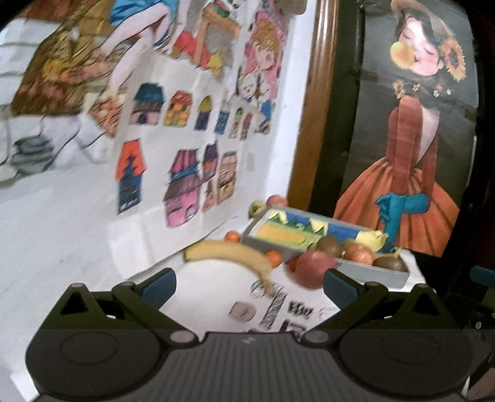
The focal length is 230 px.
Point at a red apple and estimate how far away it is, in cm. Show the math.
Position in the image: (313, 263)
Edge pixels: (300, 285), (324, 252)
Span in pixels = √((324 − 300)² + (285 − 252)²) = 41 px
Real span ≈ 6.8 cm
Depth = focal length × real span ÷ span in pixels = 230 × 6.8 ÷ 41 = 38.1 cm
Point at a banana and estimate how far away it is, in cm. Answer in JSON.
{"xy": [238, 253], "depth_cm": 39.9}
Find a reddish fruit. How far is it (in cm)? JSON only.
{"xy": [274, 256], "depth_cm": 41.1}
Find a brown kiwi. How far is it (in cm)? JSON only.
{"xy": [329, 245], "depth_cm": 44.1}
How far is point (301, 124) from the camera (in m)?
0.669
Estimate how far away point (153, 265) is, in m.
0.307
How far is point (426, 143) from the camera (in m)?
0.704
